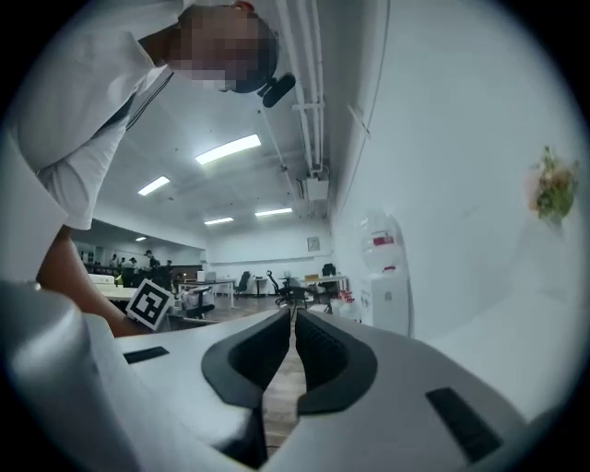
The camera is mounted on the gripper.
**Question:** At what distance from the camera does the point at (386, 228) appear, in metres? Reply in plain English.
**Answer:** 0.94 m.

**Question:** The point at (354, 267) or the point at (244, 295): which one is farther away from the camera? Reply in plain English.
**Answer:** Farther: the point at (244, 295)

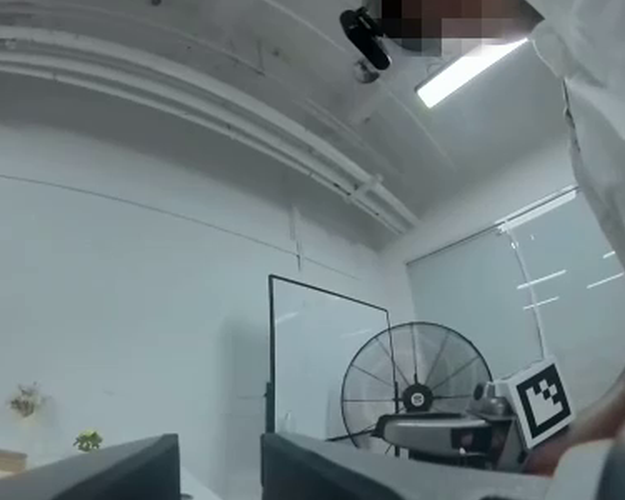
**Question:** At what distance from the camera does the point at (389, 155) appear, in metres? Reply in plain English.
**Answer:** 3.44 m.

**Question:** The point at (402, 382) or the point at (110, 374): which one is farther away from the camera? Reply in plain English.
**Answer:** Farther: the point at (402, 382)

